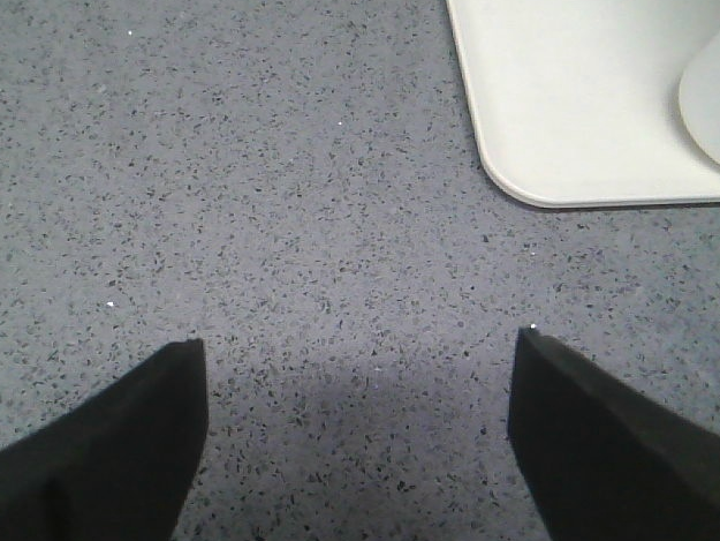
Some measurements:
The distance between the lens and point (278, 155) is 0.289 meters.
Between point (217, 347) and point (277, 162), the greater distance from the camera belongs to point (277, 162).
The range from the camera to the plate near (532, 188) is 0.286 meters.
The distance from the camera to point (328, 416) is 0.234 meters.
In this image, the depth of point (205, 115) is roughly 0.296 meters.
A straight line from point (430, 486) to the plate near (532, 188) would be 0.151 meters long.
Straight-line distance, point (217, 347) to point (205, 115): 0.127 meters.
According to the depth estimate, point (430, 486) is 0.226 meters from the camera.
